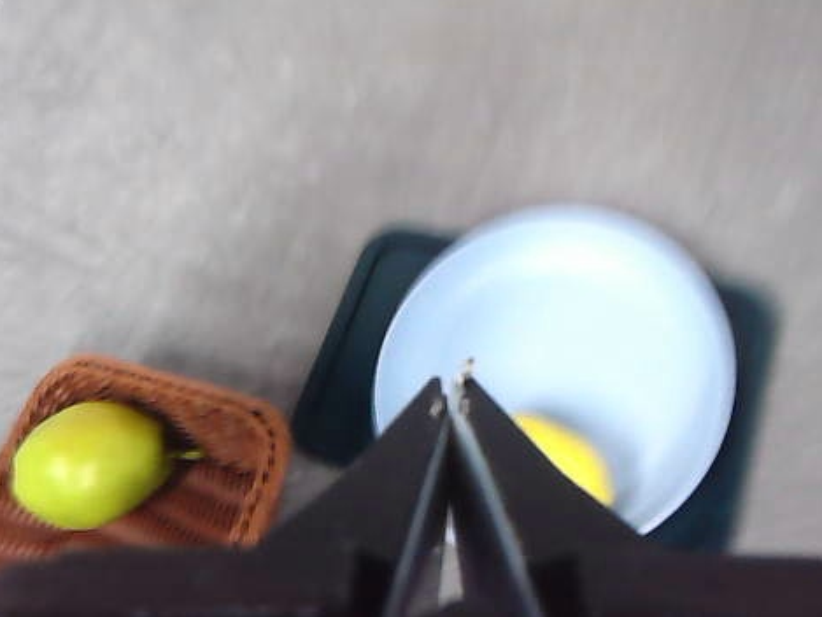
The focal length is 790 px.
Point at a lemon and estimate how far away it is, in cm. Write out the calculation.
Position in the image: (568, 449)
Edges: (532, 414), (614, 496)
Size in the image = sqrt((614 - 532)^2 + (496 - 414)^2) = 116 px
Actual size ≈ 5.6 cm
Distance = focal length * actual size / size in the image = 790 * 5.6 / 116 = 38.1 cm
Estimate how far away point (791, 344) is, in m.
0.43
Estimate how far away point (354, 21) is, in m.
0.66
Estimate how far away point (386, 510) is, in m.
0.09
